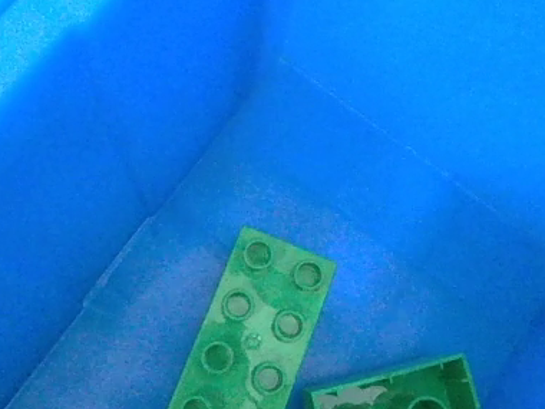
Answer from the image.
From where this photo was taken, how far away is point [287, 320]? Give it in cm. 16.4 centimeters.
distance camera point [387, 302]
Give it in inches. 7.4 inches.
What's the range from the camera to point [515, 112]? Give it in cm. 15.7 centimeters.
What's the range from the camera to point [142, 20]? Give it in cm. 10.0 centimeters.
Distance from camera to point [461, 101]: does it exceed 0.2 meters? No.
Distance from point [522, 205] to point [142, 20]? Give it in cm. 14.0 centimeters.
